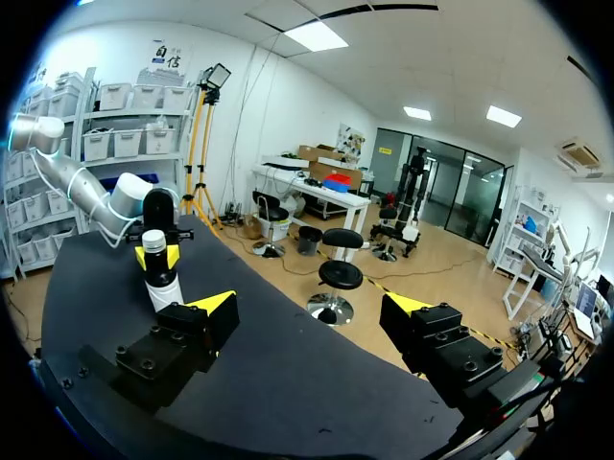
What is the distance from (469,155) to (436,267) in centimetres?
366.3

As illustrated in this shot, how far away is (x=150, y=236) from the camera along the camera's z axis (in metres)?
0.23

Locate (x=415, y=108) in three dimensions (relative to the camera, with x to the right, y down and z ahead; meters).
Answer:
(2.184, -2.532, 3.304)

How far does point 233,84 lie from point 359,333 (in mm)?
2992

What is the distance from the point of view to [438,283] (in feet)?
7.13

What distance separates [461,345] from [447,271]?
3.22 m

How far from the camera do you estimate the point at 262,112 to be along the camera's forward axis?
96.38 inches

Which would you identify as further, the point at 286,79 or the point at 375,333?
the point at 286,79

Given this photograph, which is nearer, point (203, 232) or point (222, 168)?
point (203, 232)

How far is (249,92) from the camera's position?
2158mm

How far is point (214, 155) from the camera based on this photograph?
2195 mm

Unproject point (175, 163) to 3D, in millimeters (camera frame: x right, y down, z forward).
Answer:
(-1536, -732, 1799)

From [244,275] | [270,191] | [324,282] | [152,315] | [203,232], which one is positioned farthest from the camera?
[270,191]

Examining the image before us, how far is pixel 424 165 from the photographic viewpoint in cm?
256.0

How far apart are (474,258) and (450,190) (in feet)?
6.78

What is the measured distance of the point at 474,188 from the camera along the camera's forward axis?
397.3cm

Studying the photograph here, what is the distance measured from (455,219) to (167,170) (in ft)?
19.99

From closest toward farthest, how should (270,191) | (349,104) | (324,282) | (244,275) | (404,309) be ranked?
(404,309) < (244,275) < (324,282) < (270,191) < (349,104)

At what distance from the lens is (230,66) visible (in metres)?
1.76

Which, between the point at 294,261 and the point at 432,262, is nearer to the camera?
the point at 294,261

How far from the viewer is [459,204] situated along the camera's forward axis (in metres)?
4.32

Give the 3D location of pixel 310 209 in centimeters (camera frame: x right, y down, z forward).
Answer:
(-3.4, -34.0, 355.2)

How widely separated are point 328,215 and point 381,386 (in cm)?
331.0
